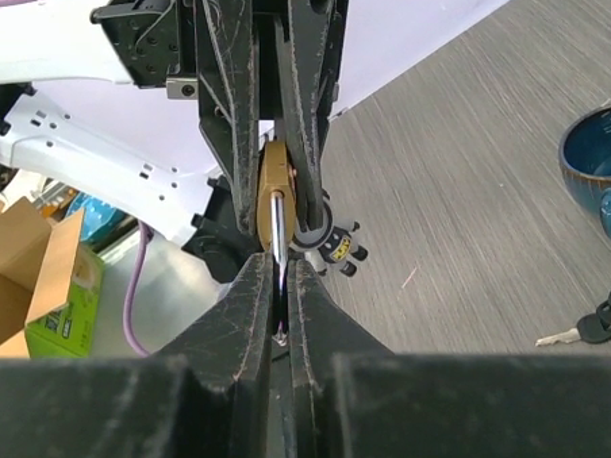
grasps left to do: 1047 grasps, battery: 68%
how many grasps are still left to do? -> 1047 grasps
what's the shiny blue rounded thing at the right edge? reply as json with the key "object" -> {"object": "mug"}
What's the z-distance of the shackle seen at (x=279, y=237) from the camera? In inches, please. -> Roughly 6.2 inches.
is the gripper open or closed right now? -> it's closed on a brass-coloured object.
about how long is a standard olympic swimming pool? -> an olympic pool is 50 metres long.
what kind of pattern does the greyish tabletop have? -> it has a wood grain pattern with fine streaks running along it.
